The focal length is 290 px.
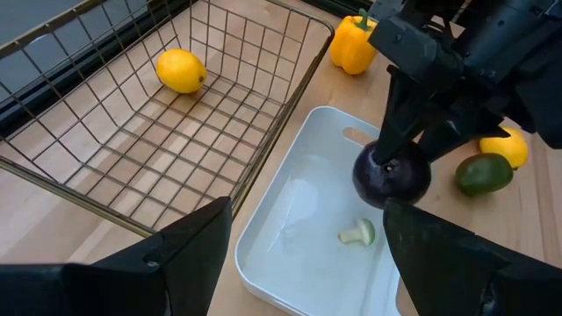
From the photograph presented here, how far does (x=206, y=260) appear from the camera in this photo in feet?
0.269

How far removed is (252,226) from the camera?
24.7 cm

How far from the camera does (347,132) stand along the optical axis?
12.63 inches

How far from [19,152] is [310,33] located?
44.7cm

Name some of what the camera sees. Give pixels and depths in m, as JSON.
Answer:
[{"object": "dark purple ball", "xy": [392, 174], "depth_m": 0.249}, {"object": "yellow pepper", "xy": [352, 44], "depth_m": 0.417}]

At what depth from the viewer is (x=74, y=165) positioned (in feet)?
0.984

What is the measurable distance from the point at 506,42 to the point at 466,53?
21 mm

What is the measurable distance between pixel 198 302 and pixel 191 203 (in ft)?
0.780

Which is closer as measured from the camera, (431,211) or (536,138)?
(431,211)

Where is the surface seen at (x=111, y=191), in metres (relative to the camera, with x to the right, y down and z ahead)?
(-0.179, 0.032, 0.294)

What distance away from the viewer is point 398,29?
168mm

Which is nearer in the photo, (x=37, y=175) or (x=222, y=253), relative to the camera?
(x=222, y=253)

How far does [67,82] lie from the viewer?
343mm

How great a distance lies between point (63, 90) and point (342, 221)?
14.54 inches

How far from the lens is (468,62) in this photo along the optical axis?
0.191 metres

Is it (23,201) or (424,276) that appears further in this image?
(23,201)

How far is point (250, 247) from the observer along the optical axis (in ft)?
0.942

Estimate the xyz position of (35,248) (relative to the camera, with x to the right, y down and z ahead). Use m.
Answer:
(-0.223, 0.079, 0.253)
